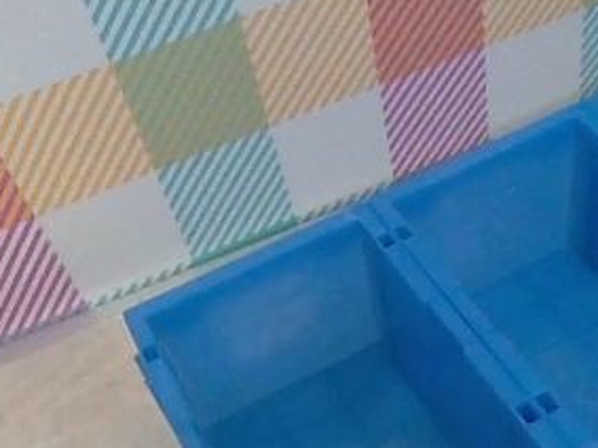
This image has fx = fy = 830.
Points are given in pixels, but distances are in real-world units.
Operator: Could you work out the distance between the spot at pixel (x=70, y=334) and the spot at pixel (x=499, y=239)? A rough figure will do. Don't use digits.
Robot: Thirteen inches.
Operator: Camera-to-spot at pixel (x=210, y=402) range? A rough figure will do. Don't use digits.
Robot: Twenty inches.
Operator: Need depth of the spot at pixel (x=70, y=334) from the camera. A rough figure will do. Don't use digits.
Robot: Twenty-four inches.
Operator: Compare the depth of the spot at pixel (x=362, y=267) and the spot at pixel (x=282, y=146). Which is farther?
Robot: The spot at pixel (x=282, y=146).
